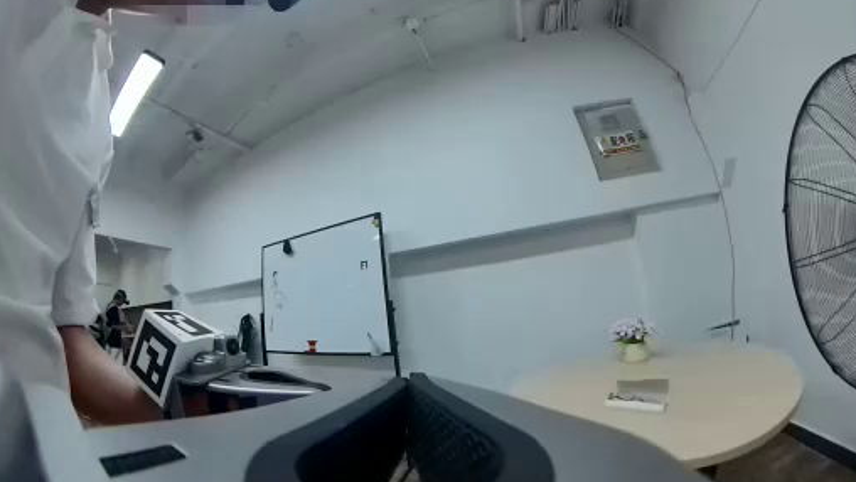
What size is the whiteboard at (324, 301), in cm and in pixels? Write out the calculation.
Real size ≈ 86.5 cm
Endpoints: (318, 231), (329, 352)
Apparent size = √((329 − 318)² + (352 − 231)²) = 121 px
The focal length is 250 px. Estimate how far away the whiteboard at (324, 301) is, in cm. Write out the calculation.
Distance from the camera = focal length × real size / apparent size = 250 × 86.5 / 121 = 178.7 cm
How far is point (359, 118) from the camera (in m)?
2.025
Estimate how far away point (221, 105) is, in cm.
201.8
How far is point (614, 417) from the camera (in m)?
0.474
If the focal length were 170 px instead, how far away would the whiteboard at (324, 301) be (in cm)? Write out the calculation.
Distance from the camera = focal length × real size / apparent size = 170 × 86.5 / 121 = 121.5 cm
